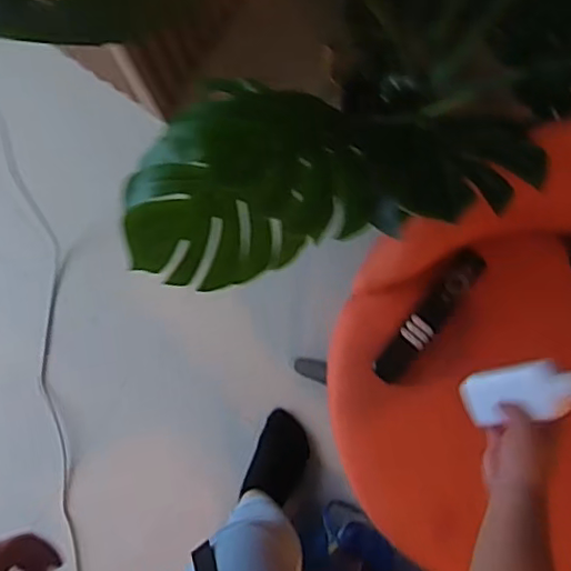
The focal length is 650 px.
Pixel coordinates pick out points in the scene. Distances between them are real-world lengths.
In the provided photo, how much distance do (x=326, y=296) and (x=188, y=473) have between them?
1.371ft

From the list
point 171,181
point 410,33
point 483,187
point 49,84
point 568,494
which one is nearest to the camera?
point 483,187

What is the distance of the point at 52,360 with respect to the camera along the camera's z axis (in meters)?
1.253

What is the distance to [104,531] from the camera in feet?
4.053

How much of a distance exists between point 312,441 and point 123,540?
0.382m

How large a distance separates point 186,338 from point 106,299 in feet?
0.547

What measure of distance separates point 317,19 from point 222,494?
2.871 ft

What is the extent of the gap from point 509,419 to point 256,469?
662 millimetres

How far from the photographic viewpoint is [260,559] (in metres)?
0.744

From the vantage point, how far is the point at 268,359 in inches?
49.63

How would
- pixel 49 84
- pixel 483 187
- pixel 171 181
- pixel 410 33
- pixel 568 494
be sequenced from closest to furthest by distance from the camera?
1. pixel 483 187
2. pixel 171 181
3. pixel 410 33
4. pixel 568 494
5. pixel 49 84

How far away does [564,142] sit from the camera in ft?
2.790

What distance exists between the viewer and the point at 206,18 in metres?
1.193

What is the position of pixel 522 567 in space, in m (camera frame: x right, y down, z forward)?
(0.201, 0.238, 0.556)

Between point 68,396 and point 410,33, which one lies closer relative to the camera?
point 410,33

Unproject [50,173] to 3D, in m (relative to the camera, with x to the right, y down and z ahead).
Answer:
(-0.425, -0.204, 1.209)

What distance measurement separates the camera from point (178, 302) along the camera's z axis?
4.121 ft

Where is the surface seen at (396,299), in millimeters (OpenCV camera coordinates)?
(142, 17, 830)

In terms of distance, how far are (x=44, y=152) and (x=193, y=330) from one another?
1.376 ft

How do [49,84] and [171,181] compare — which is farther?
[49,84]

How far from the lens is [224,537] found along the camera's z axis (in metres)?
0.788

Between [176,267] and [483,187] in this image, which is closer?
[483,187]

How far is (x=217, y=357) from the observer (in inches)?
49.53
